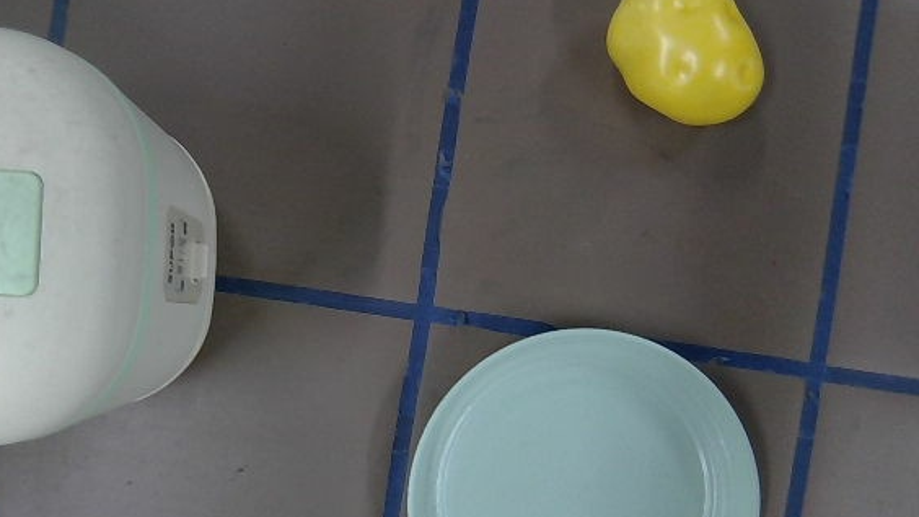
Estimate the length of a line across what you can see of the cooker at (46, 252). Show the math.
Actual span ~ 14.9 cm
Opposite edges: (46, 41), (46, 433)
Apparent span = 433 - 41 = 392 px
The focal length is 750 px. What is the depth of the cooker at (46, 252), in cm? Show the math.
Distance = focal length * actual span / apparent span = 750 * 14.9 / 392 = 28.5 cm
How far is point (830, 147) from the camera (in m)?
0.455
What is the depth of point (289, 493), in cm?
45.9
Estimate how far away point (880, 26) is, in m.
0.455
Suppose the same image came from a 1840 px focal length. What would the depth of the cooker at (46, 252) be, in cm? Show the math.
Distance = focal length * actual span / apparent span = 1840 * 14.9 / 392 = 69.9 cm
